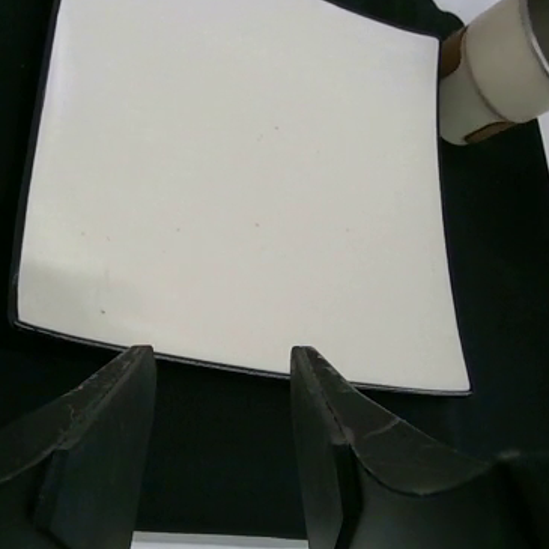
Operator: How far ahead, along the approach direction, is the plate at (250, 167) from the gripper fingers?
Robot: 13.3 cm
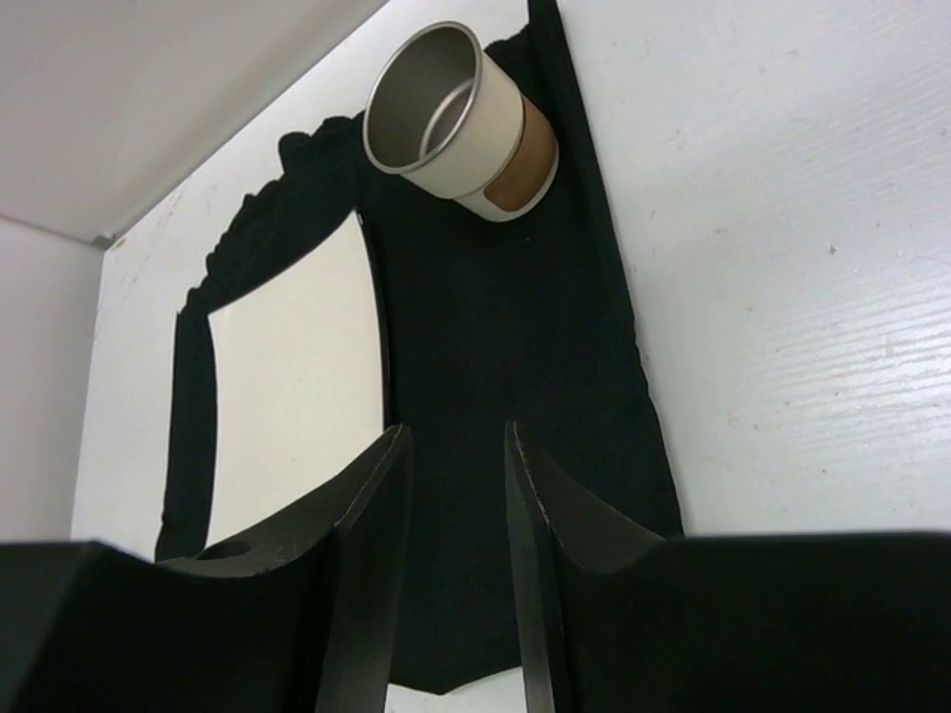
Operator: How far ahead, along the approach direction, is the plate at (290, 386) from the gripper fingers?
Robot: 17.3 cm
